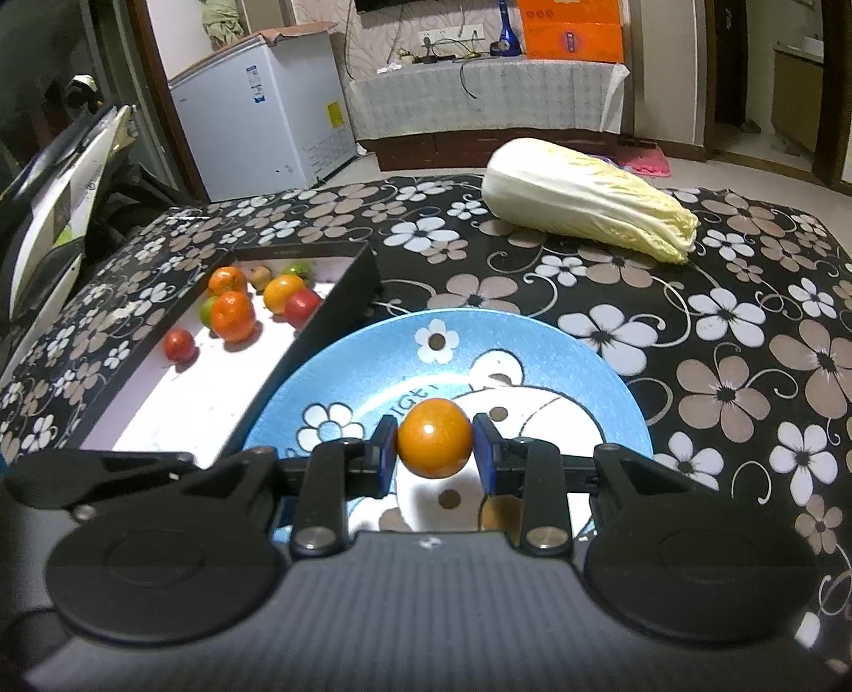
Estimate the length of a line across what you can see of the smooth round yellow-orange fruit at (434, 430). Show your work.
Physical size ≈ 2.8 cm
Edges: (434, 398), (434, 478)
Size in the image = 478 − 398 = 80 px
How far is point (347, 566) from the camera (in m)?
0.050
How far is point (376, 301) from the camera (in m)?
0.327
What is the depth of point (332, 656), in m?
0.033
